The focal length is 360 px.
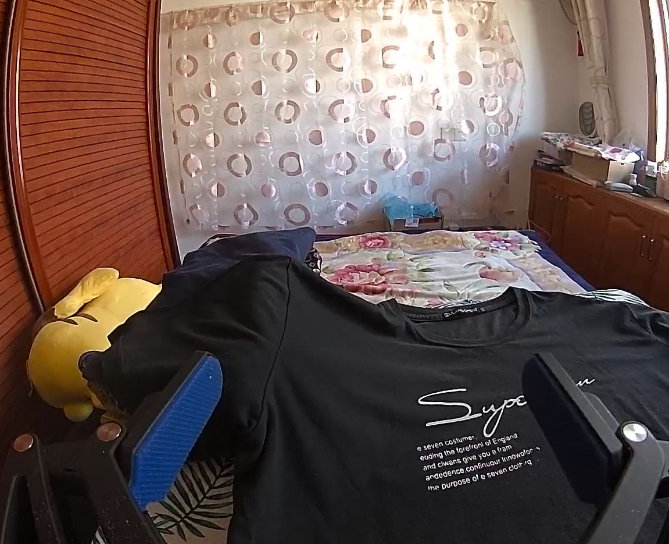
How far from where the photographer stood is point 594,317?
39.4cm

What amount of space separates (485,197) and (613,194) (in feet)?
2.86

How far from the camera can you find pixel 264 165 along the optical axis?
6.759 ft

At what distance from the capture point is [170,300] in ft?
1.17

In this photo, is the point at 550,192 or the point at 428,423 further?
the point at 550,192

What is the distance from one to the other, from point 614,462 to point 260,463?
23.5 centimetres

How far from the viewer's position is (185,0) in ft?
5.39

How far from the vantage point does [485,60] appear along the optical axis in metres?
1.77

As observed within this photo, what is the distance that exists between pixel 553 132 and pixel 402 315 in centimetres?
218.1

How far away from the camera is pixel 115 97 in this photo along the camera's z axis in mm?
854

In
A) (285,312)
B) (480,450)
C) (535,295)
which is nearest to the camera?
(480,450)

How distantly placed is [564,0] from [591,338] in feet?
8.26

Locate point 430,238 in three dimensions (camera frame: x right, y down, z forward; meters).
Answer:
(0.403, -0.138, 1.471)

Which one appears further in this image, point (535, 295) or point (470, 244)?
point (470, 244)

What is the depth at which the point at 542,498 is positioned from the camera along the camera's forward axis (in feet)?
0.65

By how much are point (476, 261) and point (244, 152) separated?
1.47m

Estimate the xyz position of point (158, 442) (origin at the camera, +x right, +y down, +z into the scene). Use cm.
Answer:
(-4.4, 4.2, 7.4)

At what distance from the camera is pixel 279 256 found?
14.71 inches

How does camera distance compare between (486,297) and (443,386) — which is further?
(486,297)

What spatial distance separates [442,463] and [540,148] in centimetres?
228.1

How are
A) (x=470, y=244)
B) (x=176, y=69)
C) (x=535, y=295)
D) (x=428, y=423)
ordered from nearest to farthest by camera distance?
(x=428, y=423), (x=535, y=295), (x=470, y=244), (x=176, y=69)

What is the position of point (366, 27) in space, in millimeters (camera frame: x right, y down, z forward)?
(152, -1411, 1738)

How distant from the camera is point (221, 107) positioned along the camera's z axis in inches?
75.60
